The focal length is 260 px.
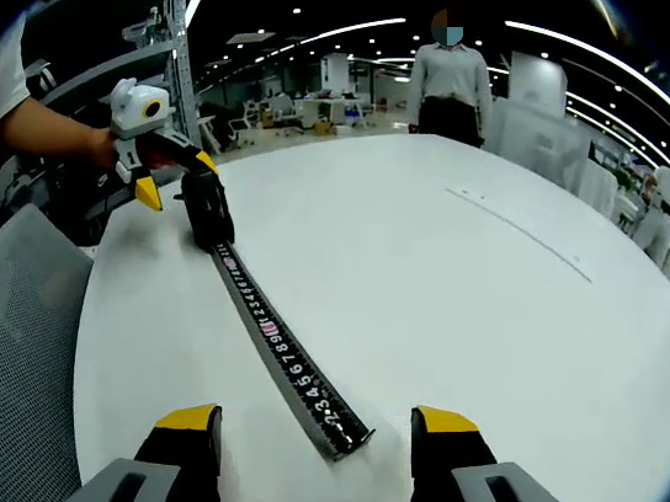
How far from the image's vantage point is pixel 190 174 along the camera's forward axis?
0.276 m

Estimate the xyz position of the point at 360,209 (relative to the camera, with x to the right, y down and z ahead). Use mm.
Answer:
(33, -54, 339)

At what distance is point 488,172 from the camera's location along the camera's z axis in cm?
51.3

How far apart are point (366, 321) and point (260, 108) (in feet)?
17.986

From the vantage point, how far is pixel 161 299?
0.691 feet

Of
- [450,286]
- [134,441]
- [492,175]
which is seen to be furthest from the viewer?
[492,175]

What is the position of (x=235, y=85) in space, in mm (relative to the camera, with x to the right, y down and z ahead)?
(-1978, -3557, 4408)

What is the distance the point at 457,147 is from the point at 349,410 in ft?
2.601

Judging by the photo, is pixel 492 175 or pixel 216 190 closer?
pixel 216 190

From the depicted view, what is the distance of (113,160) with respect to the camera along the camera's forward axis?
0.254 m

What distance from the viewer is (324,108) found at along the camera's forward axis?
173.77 inches

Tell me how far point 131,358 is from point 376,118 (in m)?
5.275

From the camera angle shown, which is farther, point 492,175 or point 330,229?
point 492,175

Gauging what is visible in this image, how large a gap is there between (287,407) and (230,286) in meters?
0.127

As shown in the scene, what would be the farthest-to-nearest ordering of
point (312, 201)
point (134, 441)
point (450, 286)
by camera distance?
point (312, 201) > point (450, 286) > point (134, 441)

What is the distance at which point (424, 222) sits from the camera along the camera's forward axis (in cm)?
31.7

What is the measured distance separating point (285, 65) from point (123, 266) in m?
6.009

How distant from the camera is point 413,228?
0.997 feet

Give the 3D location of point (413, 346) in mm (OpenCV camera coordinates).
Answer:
(58, 68, 176)

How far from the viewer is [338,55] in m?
4.565

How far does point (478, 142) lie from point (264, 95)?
5050mm

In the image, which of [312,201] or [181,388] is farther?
[312,201]

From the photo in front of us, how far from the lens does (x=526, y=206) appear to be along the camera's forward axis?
1.275ft
